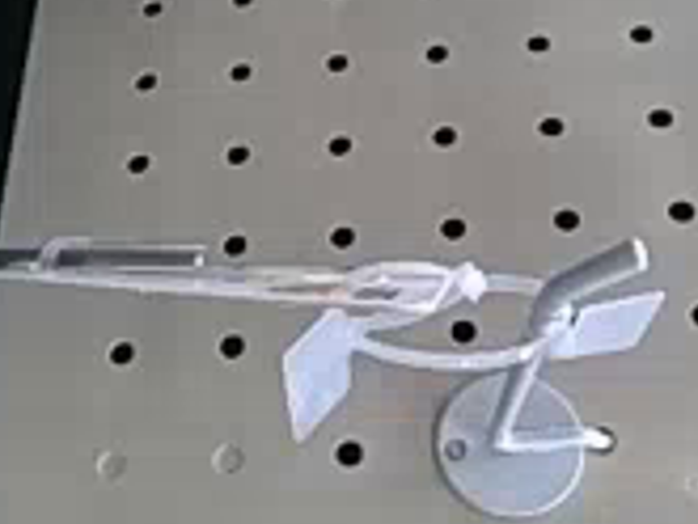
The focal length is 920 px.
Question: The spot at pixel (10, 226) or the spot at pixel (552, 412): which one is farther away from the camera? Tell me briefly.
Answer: The spot at pixel (10, 226) is further.

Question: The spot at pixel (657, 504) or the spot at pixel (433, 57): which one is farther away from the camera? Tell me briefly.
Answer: The spot at pixel (433, 57) is further.

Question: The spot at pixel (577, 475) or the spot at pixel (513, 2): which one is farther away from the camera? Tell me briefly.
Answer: The spot at pixel (513, 2) is further.

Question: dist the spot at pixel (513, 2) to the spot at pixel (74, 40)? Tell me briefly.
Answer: Estimated: 5.4 inches.

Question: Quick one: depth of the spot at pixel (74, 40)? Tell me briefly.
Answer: That's 11.2 inches.

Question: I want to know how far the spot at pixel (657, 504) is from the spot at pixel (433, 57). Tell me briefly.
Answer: It's about 5.5 inches.

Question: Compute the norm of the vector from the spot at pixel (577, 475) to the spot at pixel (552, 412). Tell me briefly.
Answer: About 0.6 inches.

